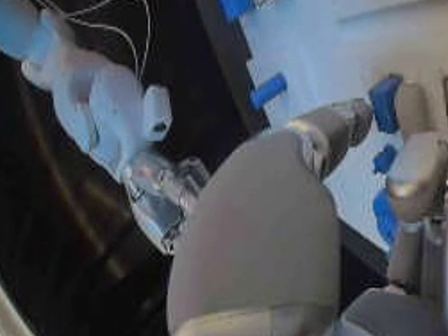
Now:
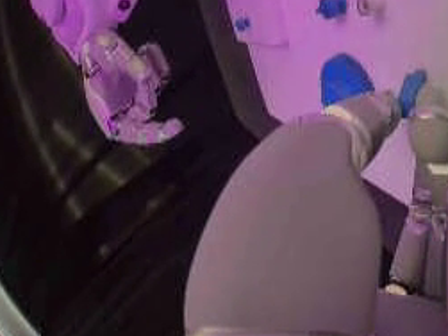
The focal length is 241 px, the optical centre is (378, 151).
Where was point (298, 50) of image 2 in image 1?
[348, 172]
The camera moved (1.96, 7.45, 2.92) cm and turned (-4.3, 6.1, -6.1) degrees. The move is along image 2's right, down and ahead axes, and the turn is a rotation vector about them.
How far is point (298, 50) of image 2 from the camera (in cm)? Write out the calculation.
Same point in image 1: (348, 172)
Lens distortion: too large to triangulate
Depth ≈ 22.6 cm
